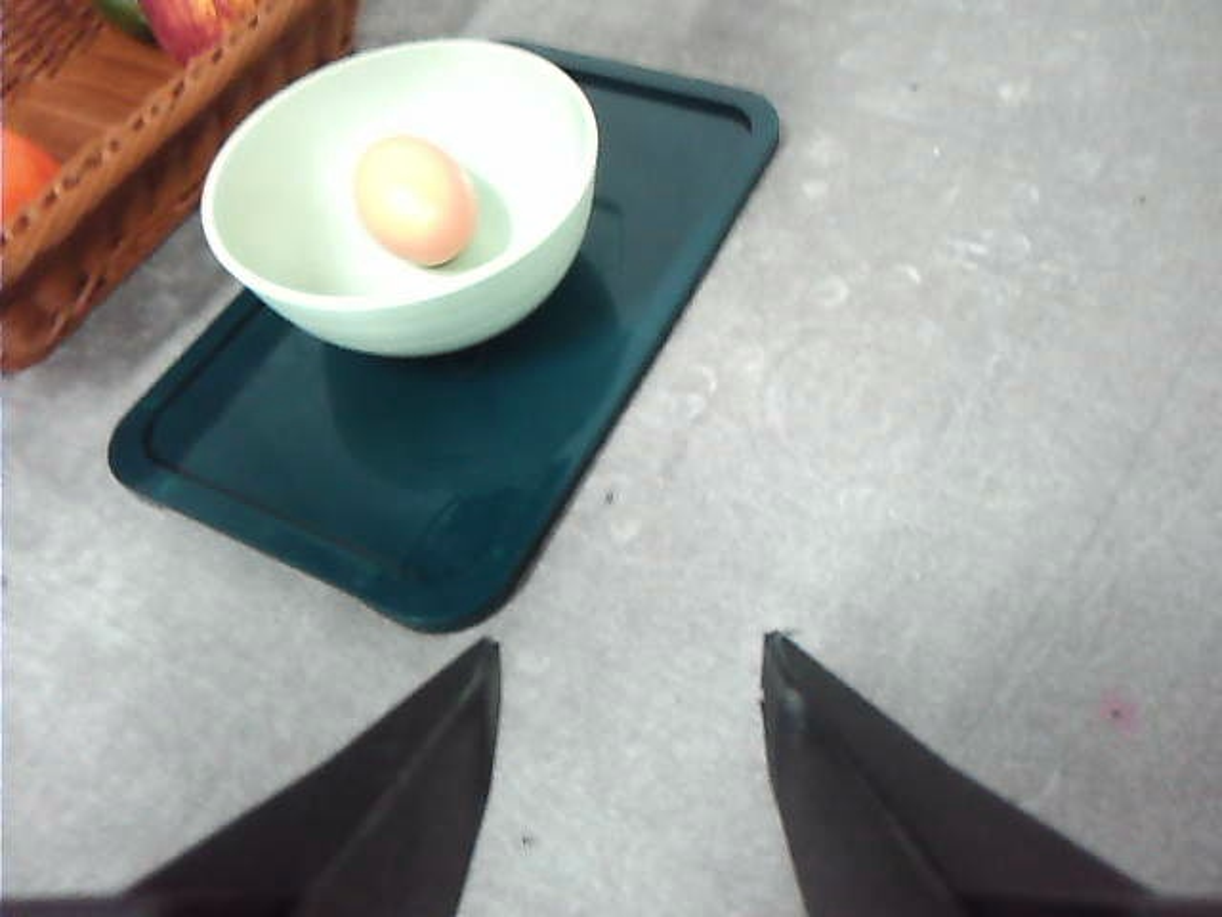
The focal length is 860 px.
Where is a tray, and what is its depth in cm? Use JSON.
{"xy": [442, 480], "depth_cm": 29.1}
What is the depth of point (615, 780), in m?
0.239
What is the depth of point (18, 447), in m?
0.319
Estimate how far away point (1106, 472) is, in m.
0.275
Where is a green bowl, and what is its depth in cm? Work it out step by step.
Position in the image: (430, 314)
Opposite edges: (203, 197), (590, 197)
Size in pixels = 590 - 203 = 387 px
True size ≈ 12.6 cm
Distance from the camera = focal length × true size / size in pixels = 860 × 12.6 / 387 = 28.0 cm
